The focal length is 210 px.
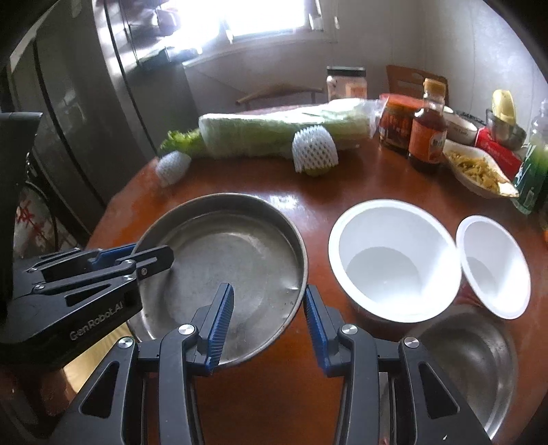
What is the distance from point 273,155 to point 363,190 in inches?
6.43

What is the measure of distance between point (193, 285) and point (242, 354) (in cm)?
6.5

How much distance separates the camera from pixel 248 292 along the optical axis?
14.1 cm

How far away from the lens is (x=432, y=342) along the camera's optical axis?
10.1 centimetres

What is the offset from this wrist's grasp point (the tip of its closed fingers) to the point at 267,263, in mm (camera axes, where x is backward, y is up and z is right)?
(-24, 16, -3)

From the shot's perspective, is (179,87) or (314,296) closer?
(314,296)

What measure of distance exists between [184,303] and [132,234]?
0.700 feet

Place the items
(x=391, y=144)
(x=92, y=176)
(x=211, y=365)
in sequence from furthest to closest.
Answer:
(x=92, y=176)
(x=391, y=144)
(x=211, y=365)

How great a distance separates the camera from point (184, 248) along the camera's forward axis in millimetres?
169

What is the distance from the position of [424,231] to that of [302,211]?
14.1 centimetres

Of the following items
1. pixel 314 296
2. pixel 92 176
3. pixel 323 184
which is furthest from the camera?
pixel 92 176

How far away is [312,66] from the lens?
0.920m

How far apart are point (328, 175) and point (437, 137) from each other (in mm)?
187

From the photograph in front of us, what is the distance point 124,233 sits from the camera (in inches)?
11.20

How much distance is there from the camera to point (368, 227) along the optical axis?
0.167m

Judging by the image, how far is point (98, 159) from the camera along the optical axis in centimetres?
69.2

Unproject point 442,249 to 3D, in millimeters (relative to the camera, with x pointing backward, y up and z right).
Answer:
(-128, -12, 139)

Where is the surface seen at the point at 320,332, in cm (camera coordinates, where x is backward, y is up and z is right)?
(-8.0, -4.1, 2.1)

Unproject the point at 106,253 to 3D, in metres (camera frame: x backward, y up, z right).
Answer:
(-0.125, -0.014, -0.124)

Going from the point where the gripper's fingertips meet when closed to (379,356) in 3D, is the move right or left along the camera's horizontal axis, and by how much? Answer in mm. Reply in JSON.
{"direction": "right", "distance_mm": 42}

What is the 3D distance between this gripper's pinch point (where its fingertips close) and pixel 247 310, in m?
0.022

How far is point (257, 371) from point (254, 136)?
30.6cm

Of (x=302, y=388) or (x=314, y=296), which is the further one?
(x=302, y=388)

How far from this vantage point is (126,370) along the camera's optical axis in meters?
0.049

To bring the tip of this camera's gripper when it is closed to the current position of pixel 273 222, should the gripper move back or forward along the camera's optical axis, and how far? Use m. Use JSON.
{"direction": "forward", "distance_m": 0.035}

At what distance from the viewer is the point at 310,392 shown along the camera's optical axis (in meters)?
0.122

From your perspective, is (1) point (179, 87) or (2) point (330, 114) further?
(1) point (179, 87)
